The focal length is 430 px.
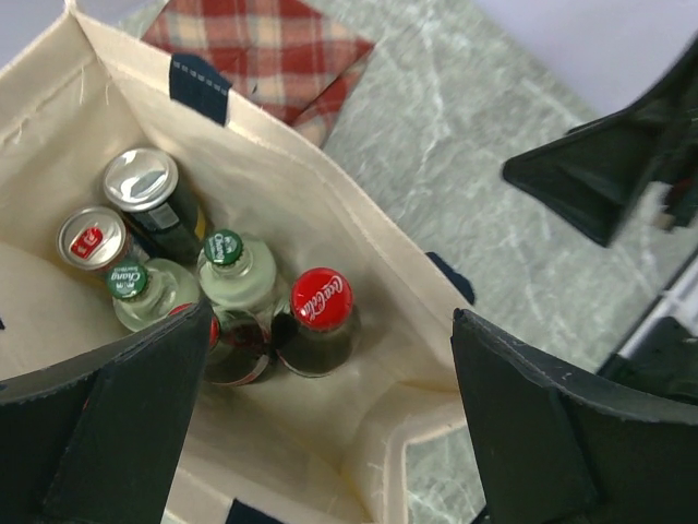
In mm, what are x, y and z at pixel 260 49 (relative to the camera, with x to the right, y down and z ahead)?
(-105, -259, 510)

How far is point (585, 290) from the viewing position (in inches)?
19.88

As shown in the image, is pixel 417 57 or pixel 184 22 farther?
pixel 417 57

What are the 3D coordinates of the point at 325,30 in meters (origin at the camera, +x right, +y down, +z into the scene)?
(-0.027, -0.292, 0.528)

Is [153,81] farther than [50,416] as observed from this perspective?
Yes

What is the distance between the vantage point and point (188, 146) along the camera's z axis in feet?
1.03

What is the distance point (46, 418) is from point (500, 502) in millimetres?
97

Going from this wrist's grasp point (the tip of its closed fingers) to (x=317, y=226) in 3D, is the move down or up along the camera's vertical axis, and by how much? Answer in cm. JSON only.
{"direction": "up", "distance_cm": 4.6}

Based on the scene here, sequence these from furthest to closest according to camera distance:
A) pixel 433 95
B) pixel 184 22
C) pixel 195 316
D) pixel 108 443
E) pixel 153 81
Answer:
pixel 433 95 → pixel 184 22 → pixel 153 81 → pixel 195 316 → pixel 108 443

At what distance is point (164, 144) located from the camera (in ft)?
1.09

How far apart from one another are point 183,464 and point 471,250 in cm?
38.9

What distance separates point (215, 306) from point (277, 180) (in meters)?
0.13

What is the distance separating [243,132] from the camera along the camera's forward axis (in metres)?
0.25

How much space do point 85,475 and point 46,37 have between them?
0.24 m

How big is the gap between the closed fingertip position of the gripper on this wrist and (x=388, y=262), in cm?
10.1

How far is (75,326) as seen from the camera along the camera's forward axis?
11.15 inches

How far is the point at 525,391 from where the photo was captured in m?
0.09

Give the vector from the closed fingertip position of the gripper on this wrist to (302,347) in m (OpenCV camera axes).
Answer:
(-0.021, 0.031, 0.104)

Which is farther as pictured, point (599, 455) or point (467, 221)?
point (467, 221)

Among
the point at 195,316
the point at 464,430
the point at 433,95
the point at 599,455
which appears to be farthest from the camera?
the point at 433,95

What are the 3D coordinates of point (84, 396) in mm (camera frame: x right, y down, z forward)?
(-49, 25, 79)

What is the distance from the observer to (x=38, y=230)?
1.007 ft

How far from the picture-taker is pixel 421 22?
58.2cm

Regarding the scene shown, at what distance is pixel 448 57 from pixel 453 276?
44.9cm

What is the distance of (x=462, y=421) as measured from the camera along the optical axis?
0.21 metres

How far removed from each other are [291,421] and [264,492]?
0.21m

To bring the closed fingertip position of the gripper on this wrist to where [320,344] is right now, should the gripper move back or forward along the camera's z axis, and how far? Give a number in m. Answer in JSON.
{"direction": "forward", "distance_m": 0.091}
